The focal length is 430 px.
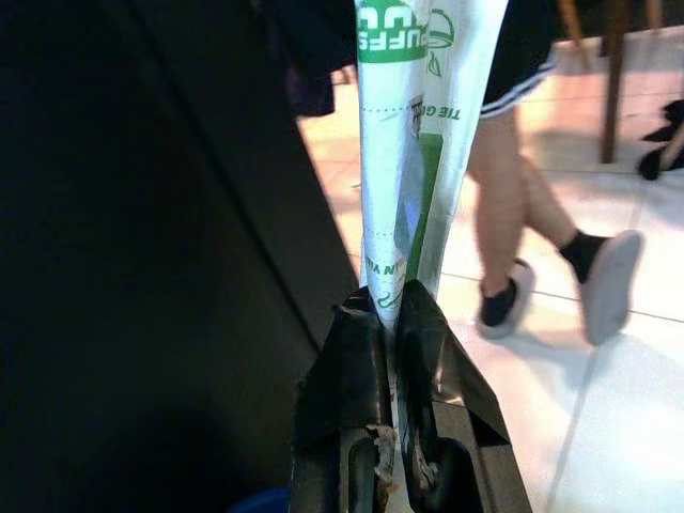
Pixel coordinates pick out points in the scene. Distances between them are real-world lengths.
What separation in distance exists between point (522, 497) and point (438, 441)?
12 mm

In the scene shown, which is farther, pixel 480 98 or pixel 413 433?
pixel 480 98

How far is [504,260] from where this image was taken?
0.882 metres

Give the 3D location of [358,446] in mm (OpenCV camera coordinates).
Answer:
(3, 27, 61)

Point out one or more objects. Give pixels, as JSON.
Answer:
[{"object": "flat white-and-green printed wrapper", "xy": [412, 139]}]

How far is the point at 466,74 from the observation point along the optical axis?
0.086 meters

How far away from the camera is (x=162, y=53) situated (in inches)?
18.00

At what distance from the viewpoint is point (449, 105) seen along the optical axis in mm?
89

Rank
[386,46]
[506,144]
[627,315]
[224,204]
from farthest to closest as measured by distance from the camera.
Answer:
[627,315] > [506,144] > [224,204] > [386,46]

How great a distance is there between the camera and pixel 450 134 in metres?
0.092

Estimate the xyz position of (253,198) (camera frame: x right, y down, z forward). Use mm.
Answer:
(-117, -73, 589)

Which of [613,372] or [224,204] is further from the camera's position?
[613,372]

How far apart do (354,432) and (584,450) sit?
898mm

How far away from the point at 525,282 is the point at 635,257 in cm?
27.0

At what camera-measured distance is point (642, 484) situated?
2.335ft

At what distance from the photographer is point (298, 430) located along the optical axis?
0.217ft

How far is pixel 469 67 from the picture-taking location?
85 millimetres

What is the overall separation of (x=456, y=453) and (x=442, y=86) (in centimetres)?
6.6
